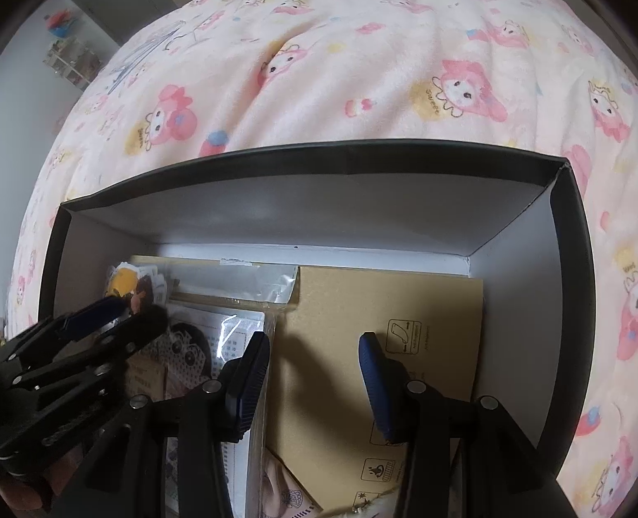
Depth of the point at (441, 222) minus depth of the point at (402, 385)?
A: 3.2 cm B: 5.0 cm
A: 3.2 cm
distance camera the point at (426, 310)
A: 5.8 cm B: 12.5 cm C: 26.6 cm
B: 12.5 cm
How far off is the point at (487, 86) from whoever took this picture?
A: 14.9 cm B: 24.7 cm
A: 14.9 cm
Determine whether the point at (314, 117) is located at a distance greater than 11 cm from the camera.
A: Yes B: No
A: Yes
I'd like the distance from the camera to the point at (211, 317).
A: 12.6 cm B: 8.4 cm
A: 12.6 cm
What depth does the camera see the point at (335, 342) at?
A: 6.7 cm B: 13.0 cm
B: 13.0 cm
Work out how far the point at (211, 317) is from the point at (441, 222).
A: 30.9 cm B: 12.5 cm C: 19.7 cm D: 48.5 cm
B: 12.5 cm
